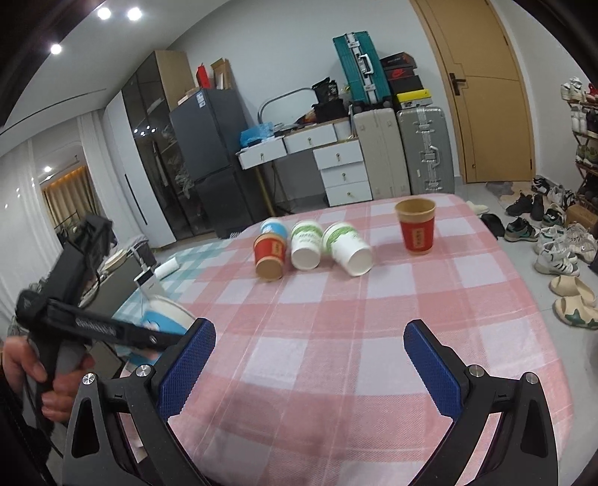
direct distance the surface at [248, 220]–the surface at [347, 70]: 1.8 m.
direct distance the surface at [357, 187]–the surface at [356, 122]: 0.6 m.
direct distance the surface at [300, 149]–the surface at [355, 160]: 0.5 m.
the surface at [248, 220] camera distance: 2.4 m.
lens-to-surface at [347, 70] distance: 1.4 m.
distance camera to the surface at [356, 122]: 1.5 m.
distance from camera to the surface at [496, 203]: 1.5 m.
the surface at [355, 160] depth estimate: 1.7 m.
